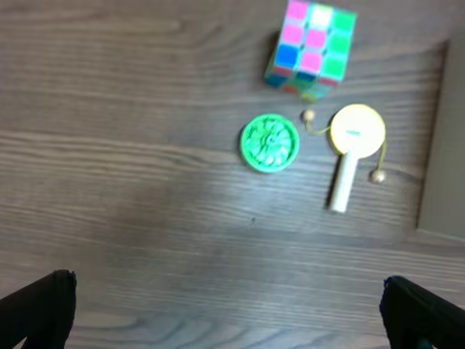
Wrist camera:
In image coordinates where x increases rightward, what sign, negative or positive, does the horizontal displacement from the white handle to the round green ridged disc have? negative
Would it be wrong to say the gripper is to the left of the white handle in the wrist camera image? no
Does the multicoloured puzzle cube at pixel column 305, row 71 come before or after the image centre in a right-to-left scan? before
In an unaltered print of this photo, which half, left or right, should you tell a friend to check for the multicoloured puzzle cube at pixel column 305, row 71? right
